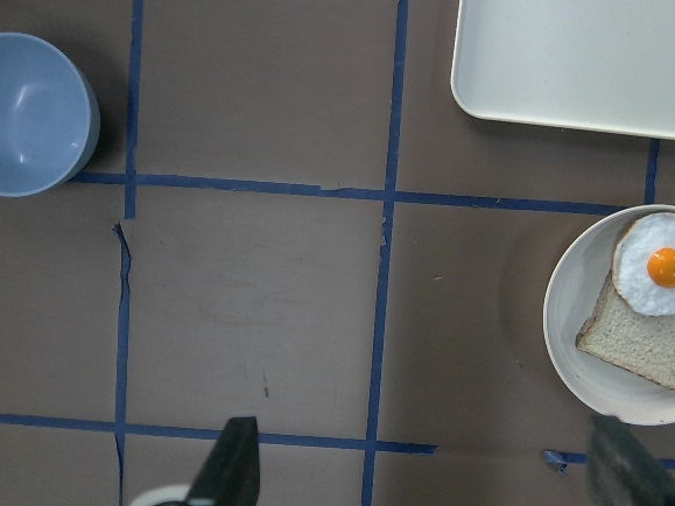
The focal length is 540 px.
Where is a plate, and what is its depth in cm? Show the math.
Location: (604, 386)
Endpoints: (644, 205), (644, 424)
Apparent span = 424 − 205 = 219 px
Physical span ≈ 19.9 cm
Depth = focal length × physical span ÷ apparent span = 540 × 19.9 ÷ 219 = 49.1 cm
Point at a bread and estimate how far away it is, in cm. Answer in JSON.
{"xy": [659, 348], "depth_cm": 49.0}
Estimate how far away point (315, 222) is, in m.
0.51
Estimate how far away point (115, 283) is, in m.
0.51
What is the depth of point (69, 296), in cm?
51.1
